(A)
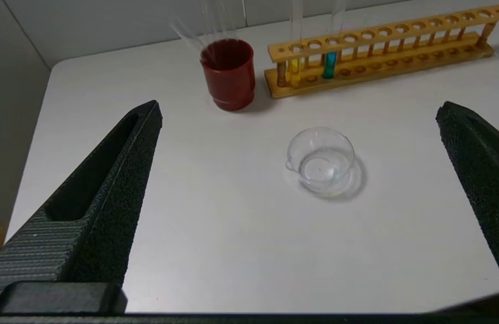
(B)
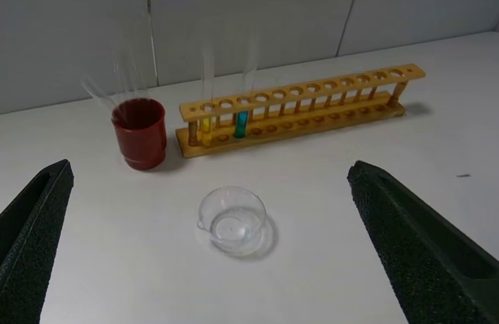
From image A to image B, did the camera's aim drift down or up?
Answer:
up
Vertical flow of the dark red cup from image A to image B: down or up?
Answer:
down
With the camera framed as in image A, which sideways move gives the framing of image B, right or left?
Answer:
right
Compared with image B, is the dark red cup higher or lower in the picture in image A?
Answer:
higher
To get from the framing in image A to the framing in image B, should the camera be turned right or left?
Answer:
right
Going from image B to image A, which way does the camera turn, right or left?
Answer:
left
